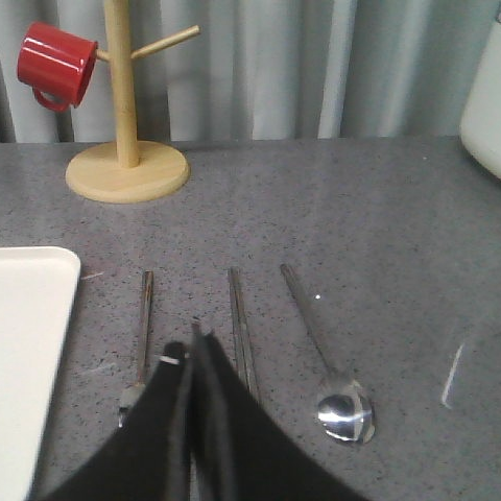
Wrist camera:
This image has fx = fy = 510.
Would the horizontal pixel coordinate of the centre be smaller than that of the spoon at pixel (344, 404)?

yes

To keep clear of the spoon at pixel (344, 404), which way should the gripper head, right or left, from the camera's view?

left

